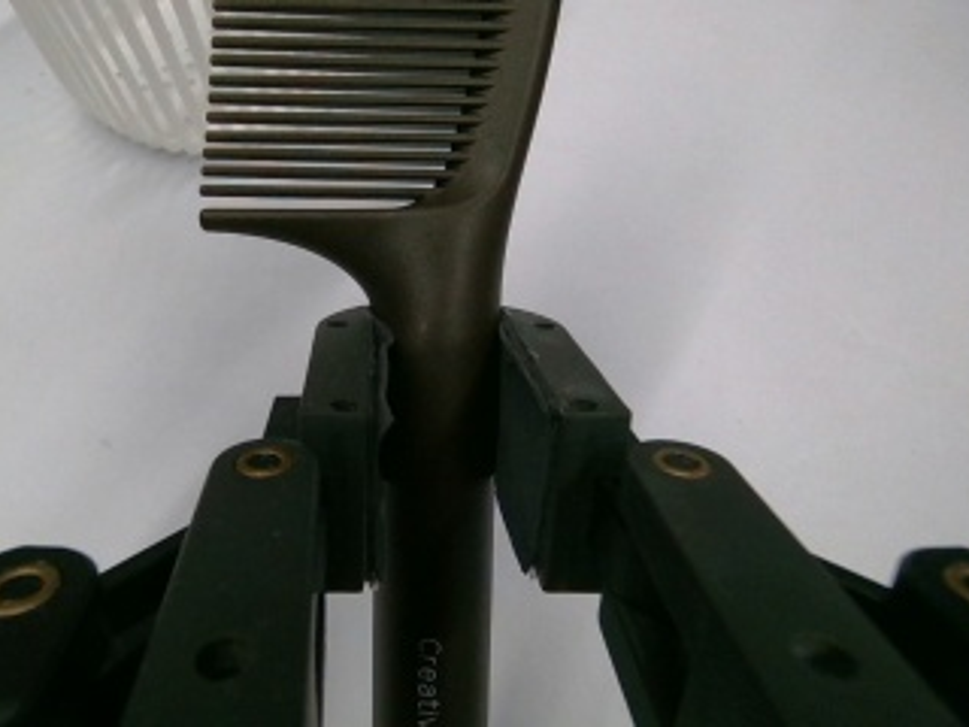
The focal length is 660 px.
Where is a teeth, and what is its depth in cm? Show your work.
Position in the image: (352, 83)
Edge pixels: (213, 101), (482, 101)
Apparent size = 482 - 213 = 269 px
Actual size ≈ 3.7 cm
Distance from the camera = focal length * actual size / apparent size = 660 * 3.7 / 269 = 9.1 cm
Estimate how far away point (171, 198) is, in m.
0.210
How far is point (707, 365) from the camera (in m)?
0.185
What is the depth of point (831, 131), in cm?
21.9
